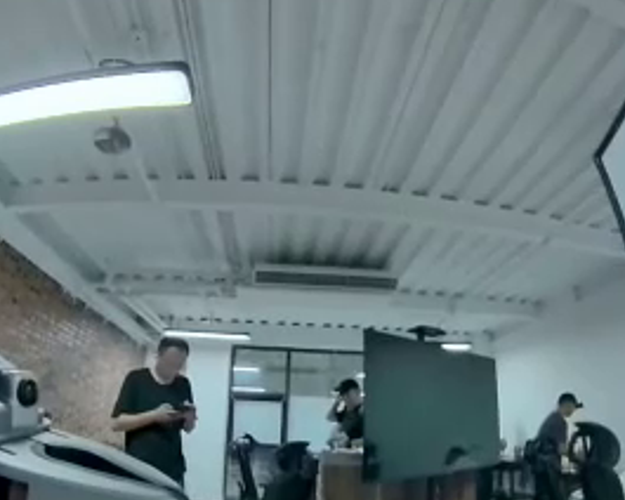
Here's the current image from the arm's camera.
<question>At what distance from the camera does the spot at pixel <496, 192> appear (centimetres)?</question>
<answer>It's 267.0 cm away.</answer>
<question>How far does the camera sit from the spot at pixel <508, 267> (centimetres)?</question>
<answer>Depth: 373.5 cm.</answer>
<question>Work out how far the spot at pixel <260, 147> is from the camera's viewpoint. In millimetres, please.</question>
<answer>The depth is 2384 mm.</answer>
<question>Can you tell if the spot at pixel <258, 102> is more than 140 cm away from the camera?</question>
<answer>yes</answer>
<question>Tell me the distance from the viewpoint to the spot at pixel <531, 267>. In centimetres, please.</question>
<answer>369.6 cm.</answer>
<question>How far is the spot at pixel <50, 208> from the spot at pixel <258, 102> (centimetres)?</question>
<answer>Close to 179.0 cm.</answer>
